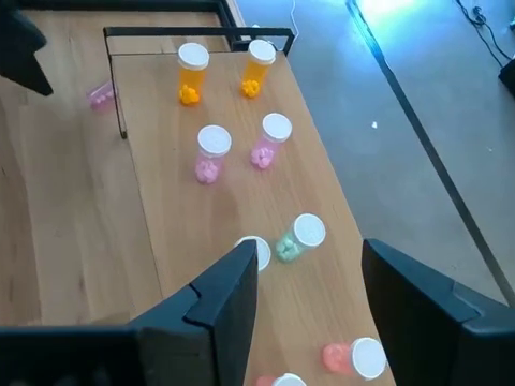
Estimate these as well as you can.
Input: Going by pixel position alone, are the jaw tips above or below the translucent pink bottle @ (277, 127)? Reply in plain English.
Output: The jaw tips appear below the translucent pink bottle @ (277, 127) in the photo.
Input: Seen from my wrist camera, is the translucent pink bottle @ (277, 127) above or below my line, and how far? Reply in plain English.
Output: The TCP, moving up or down in the tool frame to center on the translucent pink bottle @ (277, 127), needs to go 0.004 meters up.
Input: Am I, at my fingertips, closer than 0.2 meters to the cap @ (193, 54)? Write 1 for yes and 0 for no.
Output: 0
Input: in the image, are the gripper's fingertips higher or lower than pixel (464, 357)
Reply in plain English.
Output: In the image, the gripper's fingertips appear higher than pixel (464, 357).
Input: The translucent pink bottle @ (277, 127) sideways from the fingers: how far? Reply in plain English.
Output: Taken left-right from the claw, the translucent pink bottle @ (277, 127) is located 0.015 meters to the left.
